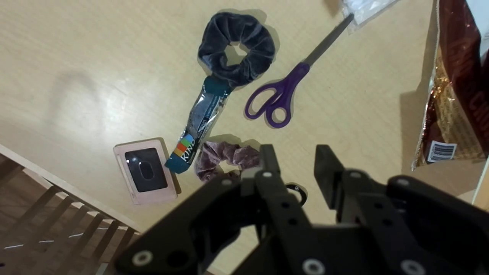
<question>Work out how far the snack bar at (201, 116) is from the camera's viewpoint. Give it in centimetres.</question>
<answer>41.8 centimetres</answer>
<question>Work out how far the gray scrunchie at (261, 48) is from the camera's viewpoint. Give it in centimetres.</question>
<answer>37.9 centimetres</answer>
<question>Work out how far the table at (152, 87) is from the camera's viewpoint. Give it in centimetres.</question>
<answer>41.4 centimetres</answer>
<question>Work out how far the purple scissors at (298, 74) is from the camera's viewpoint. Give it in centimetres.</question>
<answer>39.8 centimetres</answer>
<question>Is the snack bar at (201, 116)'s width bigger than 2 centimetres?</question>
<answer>Yes</answer>
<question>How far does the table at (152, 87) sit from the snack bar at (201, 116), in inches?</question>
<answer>3.3 inches</answer>
